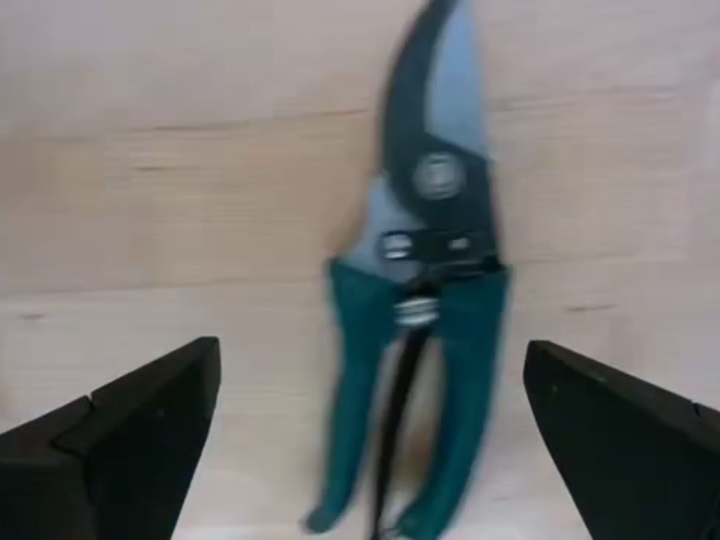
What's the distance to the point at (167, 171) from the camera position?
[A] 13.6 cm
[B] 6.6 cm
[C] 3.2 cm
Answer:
[A]
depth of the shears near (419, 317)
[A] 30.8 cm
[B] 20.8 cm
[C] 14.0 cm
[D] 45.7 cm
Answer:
[C]
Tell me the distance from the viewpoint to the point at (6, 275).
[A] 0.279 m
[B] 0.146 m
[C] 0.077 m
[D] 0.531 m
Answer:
[B]
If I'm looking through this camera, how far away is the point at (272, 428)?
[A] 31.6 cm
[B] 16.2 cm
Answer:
[B]
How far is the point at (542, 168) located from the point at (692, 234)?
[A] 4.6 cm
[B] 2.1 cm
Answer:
[A]
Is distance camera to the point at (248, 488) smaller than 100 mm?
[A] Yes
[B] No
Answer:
[B]
